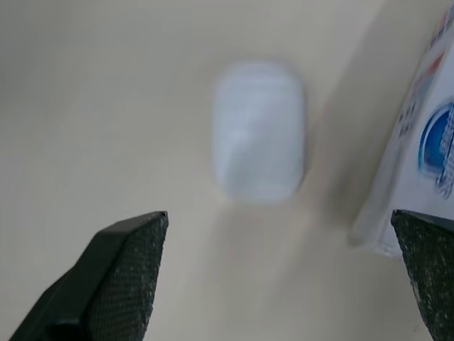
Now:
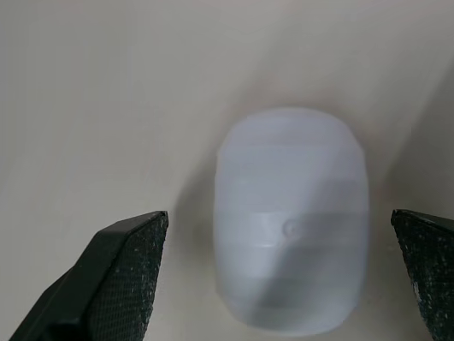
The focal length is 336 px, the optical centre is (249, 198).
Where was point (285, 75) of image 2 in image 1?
[251, 33]
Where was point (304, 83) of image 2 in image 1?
[264, 37]
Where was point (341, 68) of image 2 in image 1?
[288, 28]
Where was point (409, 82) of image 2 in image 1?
[333, 37]
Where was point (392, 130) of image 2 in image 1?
[322, 66]
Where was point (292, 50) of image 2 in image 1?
[256, 18]
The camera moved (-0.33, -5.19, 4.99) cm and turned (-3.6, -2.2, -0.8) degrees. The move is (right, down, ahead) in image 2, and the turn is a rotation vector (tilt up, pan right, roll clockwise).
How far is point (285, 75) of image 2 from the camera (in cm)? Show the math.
Match in image 1: (251, 33)
Lens distortion: small
With the camera's turn undone = (251, 33) rotated by (3.6, 2.2, 0.8) degrees = (267, 6)
Shift in y = 6 - 75 = -69 px
Pixels from centre = 6 - 198 = -192 px
Depth = (focal length × move down - pixels from centre × move ahead) / shift = (336 × (-5.19) - (-192) × 4.99) / (-69) = (-1743.84 - (-958.08)) / (-69) = -785.76 / (-69) = 11.4 cm
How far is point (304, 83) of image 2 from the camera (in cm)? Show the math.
Match in image 1: (264, 37)
Lens distortion: small
With the camera's turn undone = (264, 37) rotated by (3.6, 2.2, 0.8) degrees = (280, 10)
Shift in y = 10 - 83 = -73 px
Pixels from centre = 10 - 198 = -188 px
Depth = (focal length × move down - pixels from centre × move ahead) / shift = (336 × (-5.19) - (-188) × 4.99) / (-73) = (-1743.84 - (-938.12)) / (-73) = -805.72 / (-73) = 11.0 cm
